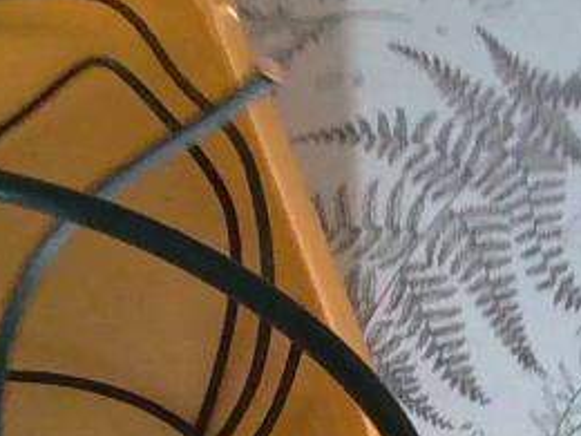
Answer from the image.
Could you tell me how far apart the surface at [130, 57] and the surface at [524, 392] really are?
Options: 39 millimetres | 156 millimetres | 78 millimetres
156 millimetres
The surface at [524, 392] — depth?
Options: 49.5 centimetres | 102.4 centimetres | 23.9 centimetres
23.9 centimetres
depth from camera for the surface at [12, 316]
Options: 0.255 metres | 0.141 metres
0.255 metres
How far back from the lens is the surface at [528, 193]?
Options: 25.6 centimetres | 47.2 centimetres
25.6 centimetres
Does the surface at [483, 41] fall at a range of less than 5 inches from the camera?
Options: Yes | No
No
